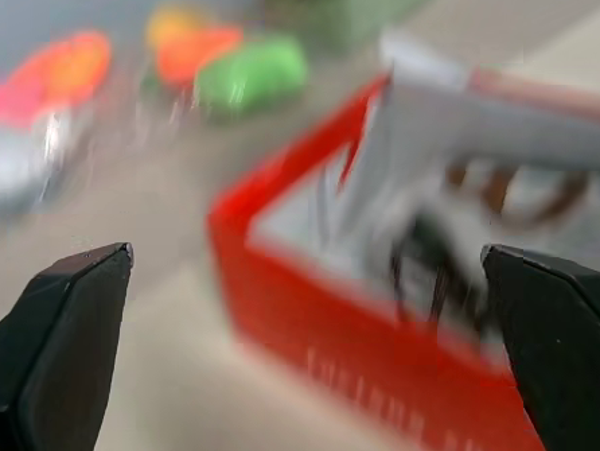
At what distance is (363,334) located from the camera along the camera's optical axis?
187 millimetres

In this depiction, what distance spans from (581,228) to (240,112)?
0.274 meters

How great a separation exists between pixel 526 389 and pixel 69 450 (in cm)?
7.1

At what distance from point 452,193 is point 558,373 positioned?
16.4cm

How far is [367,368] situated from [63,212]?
25.6 centimetres

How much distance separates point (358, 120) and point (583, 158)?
0.102 m

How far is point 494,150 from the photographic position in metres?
0.252

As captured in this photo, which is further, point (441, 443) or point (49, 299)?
point (441, 443)

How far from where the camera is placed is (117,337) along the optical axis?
9.2 cm

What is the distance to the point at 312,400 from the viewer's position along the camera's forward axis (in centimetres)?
23.3

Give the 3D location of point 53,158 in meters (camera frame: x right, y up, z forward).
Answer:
(-0.175, 0.048, 0.366)

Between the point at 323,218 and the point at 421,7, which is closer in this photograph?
the point at 323,218

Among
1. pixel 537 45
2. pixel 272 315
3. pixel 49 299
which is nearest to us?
pixel 49 299

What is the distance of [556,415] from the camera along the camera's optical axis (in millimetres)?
80

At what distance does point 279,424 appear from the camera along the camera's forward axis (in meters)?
0.226

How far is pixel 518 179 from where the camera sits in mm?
238

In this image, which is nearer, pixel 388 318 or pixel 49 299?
pixel 49 299

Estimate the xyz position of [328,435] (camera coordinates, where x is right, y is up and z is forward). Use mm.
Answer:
(12, -88, 221)

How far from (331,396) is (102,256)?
16.3cm

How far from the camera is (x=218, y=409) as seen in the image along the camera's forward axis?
0.232 m

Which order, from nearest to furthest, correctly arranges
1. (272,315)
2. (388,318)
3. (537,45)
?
(388,318), (272,315), (537,45)

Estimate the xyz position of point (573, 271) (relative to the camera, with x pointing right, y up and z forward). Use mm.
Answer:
(41, -7, 82)

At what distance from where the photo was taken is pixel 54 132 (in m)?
0.371
